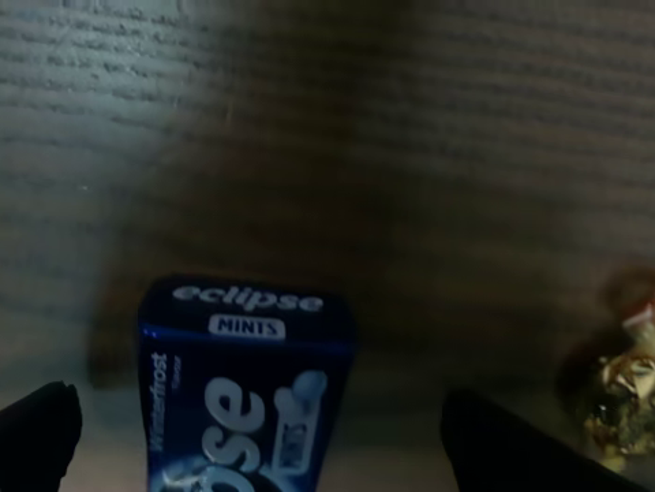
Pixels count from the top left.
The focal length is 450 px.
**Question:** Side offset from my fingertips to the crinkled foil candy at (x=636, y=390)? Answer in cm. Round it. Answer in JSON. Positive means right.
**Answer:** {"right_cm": 8}

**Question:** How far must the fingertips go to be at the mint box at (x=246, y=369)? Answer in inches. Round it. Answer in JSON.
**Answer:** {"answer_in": 1}

